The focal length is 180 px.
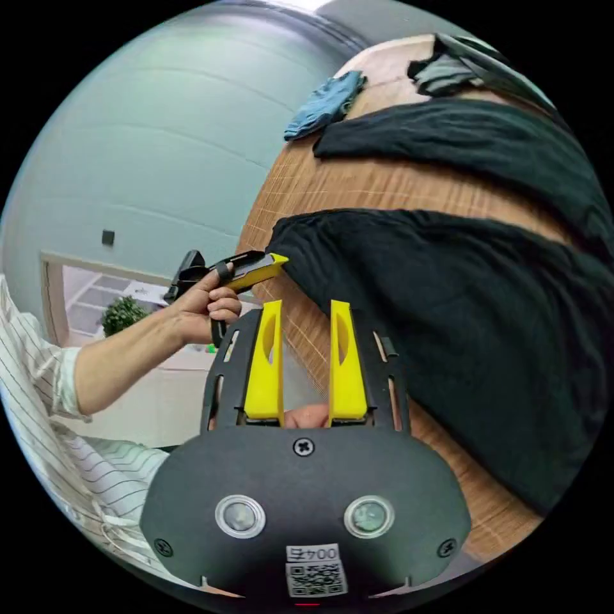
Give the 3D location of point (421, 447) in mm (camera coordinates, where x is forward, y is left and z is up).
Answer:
(42, -38, -45)

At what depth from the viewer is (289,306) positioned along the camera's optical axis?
379mm

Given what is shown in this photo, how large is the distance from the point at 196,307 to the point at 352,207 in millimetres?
290

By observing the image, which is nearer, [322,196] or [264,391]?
[264,391]

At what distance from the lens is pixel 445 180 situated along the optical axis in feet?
0.500

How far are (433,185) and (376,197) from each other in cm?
9.2

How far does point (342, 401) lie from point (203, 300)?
22.7cm

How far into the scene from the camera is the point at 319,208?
336mm

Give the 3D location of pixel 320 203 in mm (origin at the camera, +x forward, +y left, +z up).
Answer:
(336, -26, 229)

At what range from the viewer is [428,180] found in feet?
0.559

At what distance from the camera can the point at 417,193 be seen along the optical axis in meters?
0.185

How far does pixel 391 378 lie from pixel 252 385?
2.41 inches

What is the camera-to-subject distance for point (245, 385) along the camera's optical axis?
0.226 feet

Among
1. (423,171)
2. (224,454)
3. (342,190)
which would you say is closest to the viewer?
(224,454)

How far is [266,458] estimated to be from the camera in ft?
0.136

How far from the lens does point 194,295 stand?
0.213 metres

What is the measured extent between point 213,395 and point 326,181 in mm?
424

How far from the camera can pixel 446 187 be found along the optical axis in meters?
0.153

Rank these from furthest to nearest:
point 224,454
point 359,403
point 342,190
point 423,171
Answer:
point 342,190 → point 423,171 → point 359,403 → point 224,454

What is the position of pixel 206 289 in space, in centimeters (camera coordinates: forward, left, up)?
(22.4, 14.1, 3.1)

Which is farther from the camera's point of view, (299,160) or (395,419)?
(299,160)

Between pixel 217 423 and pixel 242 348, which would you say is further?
pixel 242 348

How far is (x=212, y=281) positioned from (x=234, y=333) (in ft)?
0.569
